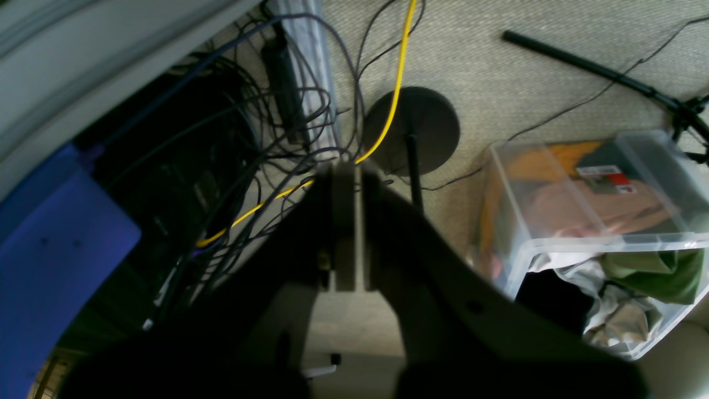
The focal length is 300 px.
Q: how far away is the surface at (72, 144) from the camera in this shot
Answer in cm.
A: 13.8
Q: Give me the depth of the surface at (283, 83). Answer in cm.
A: 63.9
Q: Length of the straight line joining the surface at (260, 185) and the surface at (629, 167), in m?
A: 0.805
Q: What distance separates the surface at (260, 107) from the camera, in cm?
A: 70.3
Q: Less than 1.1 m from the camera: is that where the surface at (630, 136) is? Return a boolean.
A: True
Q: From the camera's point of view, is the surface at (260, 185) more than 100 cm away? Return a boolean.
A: False
